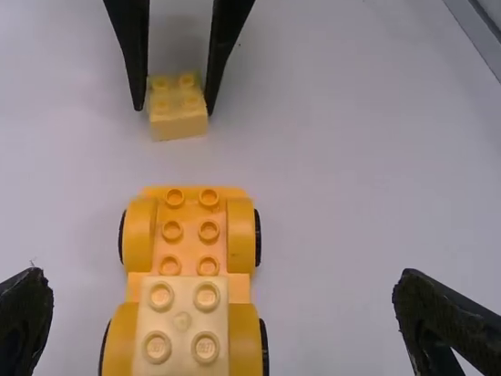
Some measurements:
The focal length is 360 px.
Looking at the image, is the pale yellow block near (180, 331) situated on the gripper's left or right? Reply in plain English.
Left!

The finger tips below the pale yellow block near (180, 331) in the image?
No.

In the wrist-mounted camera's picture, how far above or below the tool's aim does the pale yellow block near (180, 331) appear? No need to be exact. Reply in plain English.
Estimate: 3 centimetres down.

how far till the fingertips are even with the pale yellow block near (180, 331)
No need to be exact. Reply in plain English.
1 centimetre along the approach axis.

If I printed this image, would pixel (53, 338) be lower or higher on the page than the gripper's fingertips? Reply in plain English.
Pixel (53, 338) is lower in the image.

